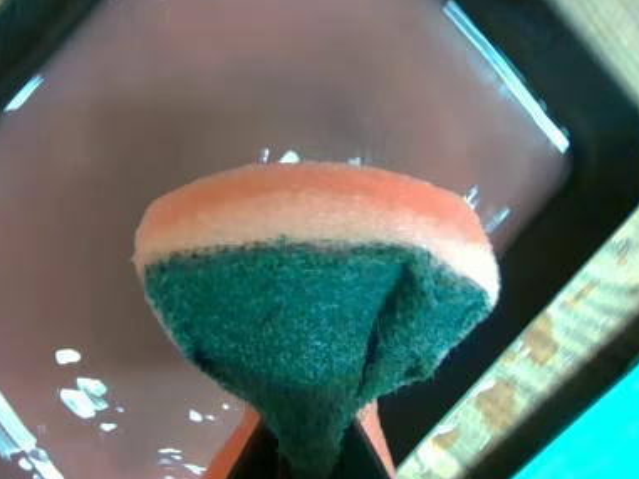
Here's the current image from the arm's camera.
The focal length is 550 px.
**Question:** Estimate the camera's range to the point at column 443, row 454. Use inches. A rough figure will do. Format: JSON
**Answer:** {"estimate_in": 9}

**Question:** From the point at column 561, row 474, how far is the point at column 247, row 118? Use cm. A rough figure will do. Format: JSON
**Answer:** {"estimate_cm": 21}

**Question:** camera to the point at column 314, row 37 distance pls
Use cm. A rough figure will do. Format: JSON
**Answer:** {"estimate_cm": 20}

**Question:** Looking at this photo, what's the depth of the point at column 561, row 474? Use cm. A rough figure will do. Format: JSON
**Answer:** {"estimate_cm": 24}

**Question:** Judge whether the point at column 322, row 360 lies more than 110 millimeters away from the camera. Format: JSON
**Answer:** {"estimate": false}

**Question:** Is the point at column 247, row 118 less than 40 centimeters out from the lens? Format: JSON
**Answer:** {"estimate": true}

